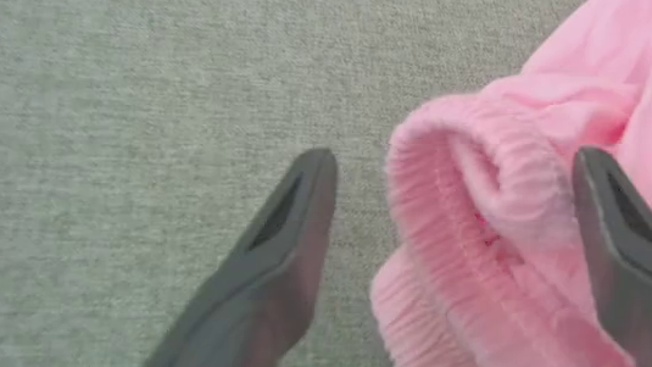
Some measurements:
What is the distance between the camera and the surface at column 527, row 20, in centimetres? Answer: approximately 19.0 centimetres
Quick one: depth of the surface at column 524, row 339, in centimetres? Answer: approximately 11.0 centimetres
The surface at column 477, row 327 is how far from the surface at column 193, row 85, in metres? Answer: approximately 0.092 metres
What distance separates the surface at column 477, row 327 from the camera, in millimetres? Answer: approximately 111 millimetres
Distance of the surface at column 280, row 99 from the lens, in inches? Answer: approximately 6.4 inches
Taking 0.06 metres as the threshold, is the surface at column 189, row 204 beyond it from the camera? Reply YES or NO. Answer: YES
